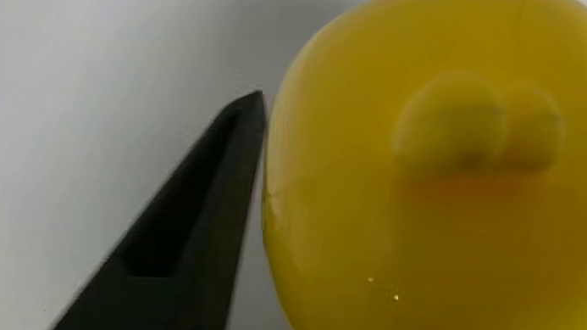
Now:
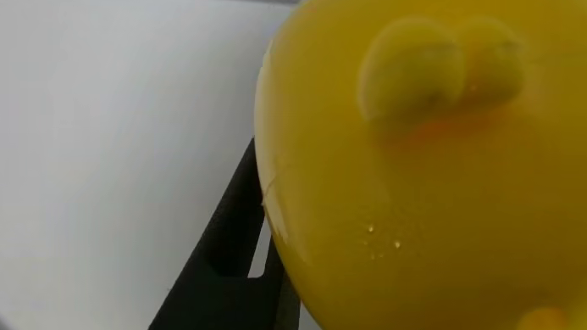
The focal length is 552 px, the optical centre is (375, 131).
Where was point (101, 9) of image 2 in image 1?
out of view
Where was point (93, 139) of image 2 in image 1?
[34, 75]
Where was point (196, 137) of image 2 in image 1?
[160, 71]
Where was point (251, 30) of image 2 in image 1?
out of view
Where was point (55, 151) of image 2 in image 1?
out of view
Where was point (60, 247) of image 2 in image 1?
out of view
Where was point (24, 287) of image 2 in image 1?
out of view
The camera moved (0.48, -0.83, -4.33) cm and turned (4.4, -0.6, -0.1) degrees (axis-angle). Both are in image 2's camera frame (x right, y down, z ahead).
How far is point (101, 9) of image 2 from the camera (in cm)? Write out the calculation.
Same point in image 1: out of view, so can't triangulate
Depth ≈ 26.0 cm
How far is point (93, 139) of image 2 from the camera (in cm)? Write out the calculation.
Same point in image 1: (34, 75)
Lens distortion: small
With the camera's turn undone = (34, 75) rotated by (-4.4, 0.6, 0.1) degrees = (44, 117)
Disparity in x = 44 - 93 = -49 px
Pixels from centre = 44 - 375 = -331 px
Depth = (focal length · move right - pixels from centre · move ahead) / disparity = (552 · 0.48 - (-331) · (-4.33)) / (-49) = (264.96 - 1433.23) / (-49) = -1168.27 / (-49) = 23.8 cm
